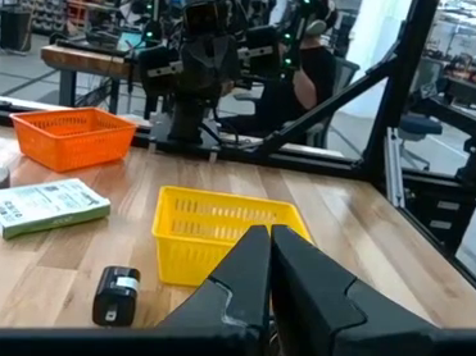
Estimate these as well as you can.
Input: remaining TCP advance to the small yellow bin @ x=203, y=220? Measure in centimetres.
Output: 34.3 centimetres
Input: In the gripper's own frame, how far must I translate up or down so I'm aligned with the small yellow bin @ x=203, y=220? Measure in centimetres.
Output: down by 16.1 centimetres
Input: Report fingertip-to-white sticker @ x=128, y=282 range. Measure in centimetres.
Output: 26.2 centimetres
